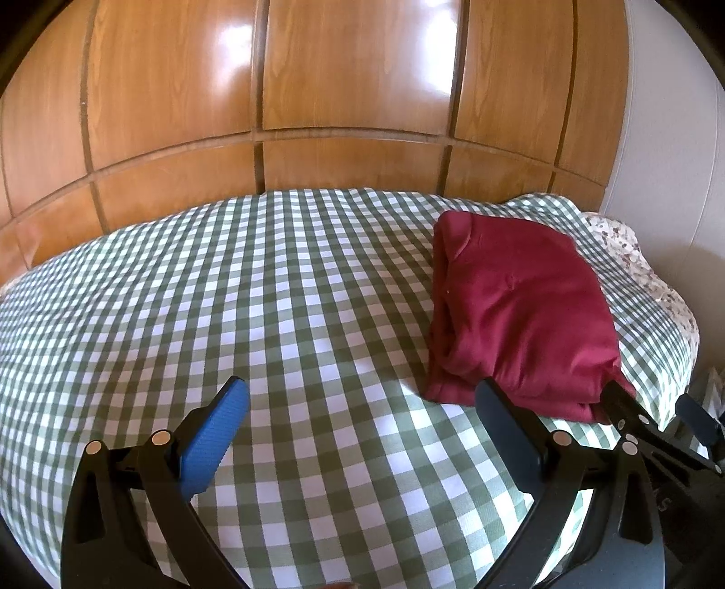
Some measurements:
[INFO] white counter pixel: not visible
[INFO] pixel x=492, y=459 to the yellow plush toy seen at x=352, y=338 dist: not in this picture
[INFO] pixel of the bed rise glossy wooden panels: x=317, y=91
[INFO] pixel x=430, y=118 depth estimate: 46.3 cm
[INFO] depth of the red garment seen at x=521, y=308: 17.4 cm
[INFO] direct distance the green checked bedspread seen at x=254, y=290–pixel x=200, y=135: 34.9 cm
